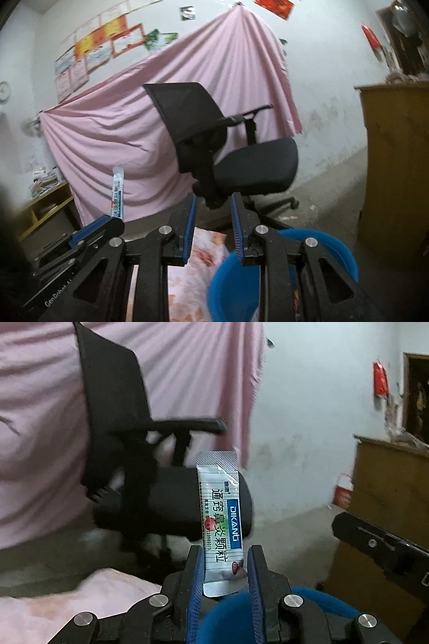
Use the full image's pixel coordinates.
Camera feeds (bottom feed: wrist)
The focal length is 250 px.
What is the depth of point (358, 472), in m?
0.682
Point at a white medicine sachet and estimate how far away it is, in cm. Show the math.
Location: (222, 524)
Opposite edges: (202, 524), (241, 523)
Apparent span = sqrt((241 - 202)^2 + (524 - 523)^2) = 39 px
True span ≈ 2.2 cm
Distance from the camera = focal length * true span / apparent span = 250 * 2.2 / 39 = 14.1 cm
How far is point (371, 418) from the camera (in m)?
2.314
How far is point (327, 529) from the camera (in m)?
1.698
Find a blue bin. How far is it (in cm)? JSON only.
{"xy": [327, 601], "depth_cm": 37.5}
